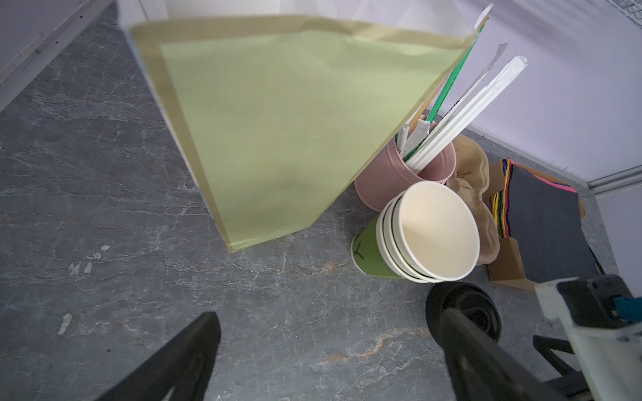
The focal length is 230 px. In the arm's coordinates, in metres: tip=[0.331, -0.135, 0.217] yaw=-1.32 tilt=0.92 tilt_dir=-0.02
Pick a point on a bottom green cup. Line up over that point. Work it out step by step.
Bottom green cup: pixel (368, 261)
Going straight down, the gripper lands at: (266, 311)
Gap right in the picture ≈ 0.110 m
Gap up in the picture ≈ 0.052 m
Picture right, in the arm's axes = (cos(yaw), sin(yaw)) = (cos(-1.32), sin(-1.32)) = (0.248, -0.969)
Picture up, in the arm's axes = (-sin(yaw), cos(yaw)) = (0.969, 0.248)
Move = gap right × picture right + gap up × picture up = 0.110 × (0.248, -0.969) + 0.052 × (0.969, 0.248) = (0.078, -0.094) m
Goal = tip + move = (0.331, -0.135) + (0.078, -0.094) = (0.409, -0.229) m
Length of the move = √(0.078² + (-0.094)²) = 0.122 m
Lined up already (within 0.02 m)? 0.122 ≥ 0.02, so no
